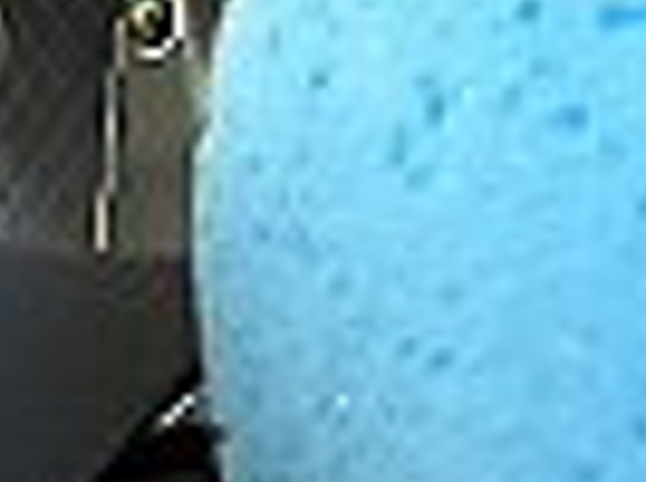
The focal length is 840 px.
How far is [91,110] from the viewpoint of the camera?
106.9 cm

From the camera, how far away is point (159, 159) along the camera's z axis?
62.8 centimetres

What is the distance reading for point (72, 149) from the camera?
107.8 cm

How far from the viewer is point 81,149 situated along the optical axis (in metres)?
1.069

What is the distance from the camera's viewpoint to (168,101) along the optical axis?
0.629 metres

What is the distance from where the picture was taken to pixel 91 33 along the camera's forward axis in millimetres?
1102

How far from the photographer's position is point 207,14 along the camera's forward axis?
0.621 metres
